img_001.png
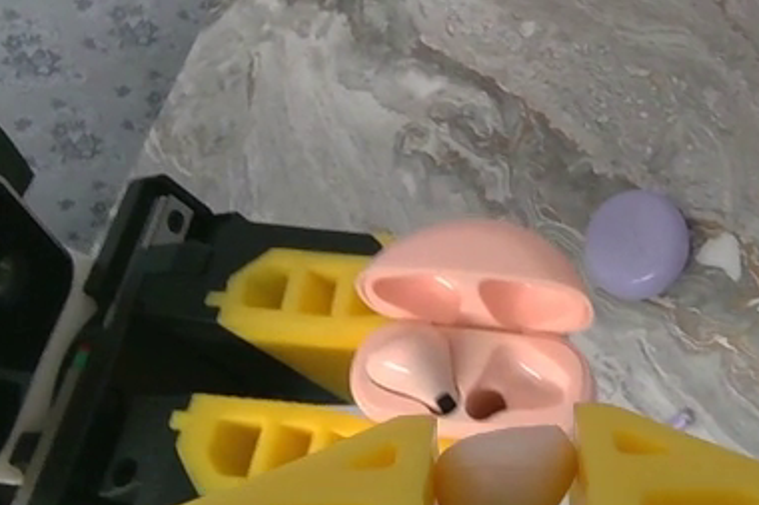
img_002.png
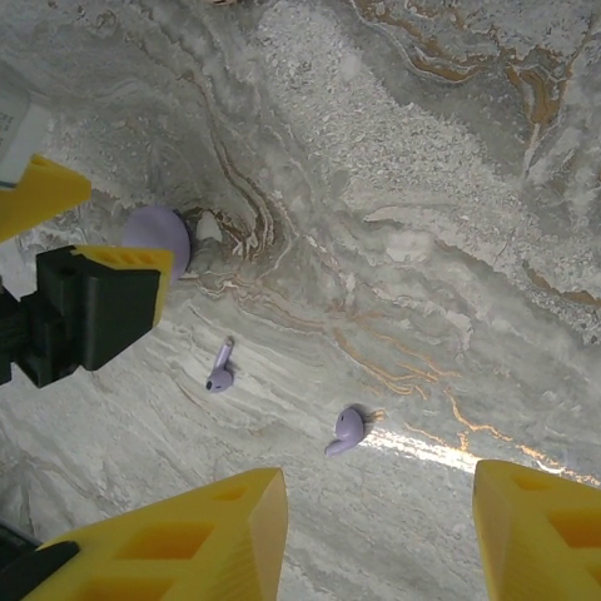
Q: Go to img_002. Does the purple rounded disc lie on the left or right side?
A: left
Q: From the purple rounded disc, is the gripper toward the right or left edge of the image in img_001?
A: left
